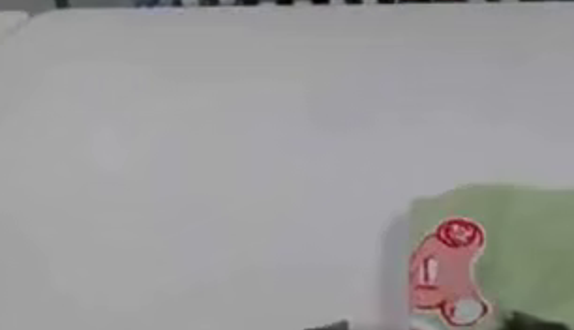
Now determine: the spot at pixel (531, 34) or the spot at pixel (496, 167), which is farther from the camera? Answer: the spot at pixel (531, 34)
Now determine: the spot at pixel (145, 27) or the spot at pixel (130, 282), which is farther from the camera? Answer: the spot at pixel (145, 27)
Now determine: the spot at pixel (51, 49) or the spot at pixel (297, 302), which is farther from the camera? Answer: the spot at pixel (51, 49)
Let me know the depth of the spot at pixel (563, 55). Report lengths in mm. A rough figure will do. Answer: 451 mm.
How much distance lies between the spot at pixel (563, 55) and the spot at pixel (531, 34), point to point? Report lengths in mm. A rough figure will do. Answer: Close to 44 mm.
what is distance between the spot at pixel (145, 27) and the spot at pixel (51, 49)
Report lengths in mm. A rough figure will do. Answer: Best guess: 77 mm.
